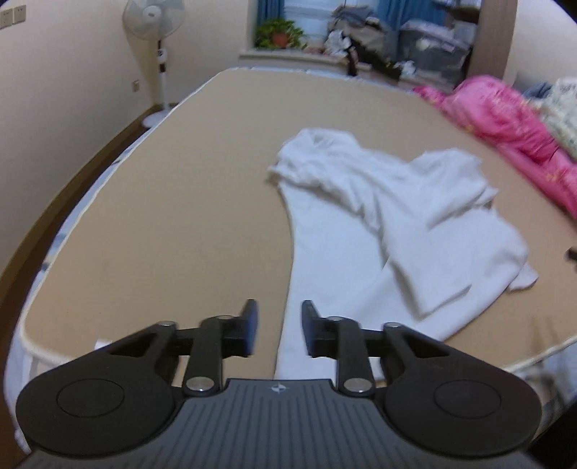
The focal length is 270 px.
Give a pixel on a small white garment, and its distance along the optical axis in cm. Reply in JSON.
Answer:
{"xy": [390, 224], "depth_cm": 40.1}

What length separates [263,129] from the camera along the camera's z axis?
644 millimetres

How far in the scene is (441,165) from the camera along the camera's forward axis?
0.526m

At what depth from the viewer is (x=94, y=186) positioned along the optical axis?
450mm

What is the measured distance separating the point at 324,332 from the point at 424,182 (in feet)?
1.653

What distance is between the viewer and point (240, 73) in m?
1.173

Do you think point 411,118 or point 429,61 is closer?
point 411,118

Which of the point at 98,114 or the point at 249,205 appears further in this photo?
the point at 98,114

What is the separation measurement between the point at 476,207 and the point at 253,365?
20.18 inches

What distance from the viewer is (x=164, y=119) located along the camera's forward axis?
0.684 meters

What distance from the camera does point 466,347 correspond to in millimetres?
266

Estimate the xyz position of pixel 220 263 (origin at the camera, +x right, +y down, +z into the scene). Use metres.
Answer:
(-0.080, 0.029, 0.339)

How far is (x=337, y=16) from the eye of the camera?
1.637m

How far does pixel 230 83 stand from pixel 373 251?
1.003 metres

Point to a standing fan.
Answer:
(158, 21)

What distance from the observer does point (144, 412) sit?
0.046m

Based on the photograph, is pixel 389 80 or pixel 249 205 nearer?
pixel 249 205

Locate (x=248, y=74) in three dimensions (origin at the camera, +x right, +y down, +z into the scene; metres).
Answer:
(-0.168, -0.827, 1.143)

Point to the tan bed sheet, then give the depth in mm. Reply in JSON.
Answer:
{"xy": [188, 216], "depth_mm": 396}

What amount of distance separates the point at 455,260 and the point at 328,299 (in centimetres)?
21.6
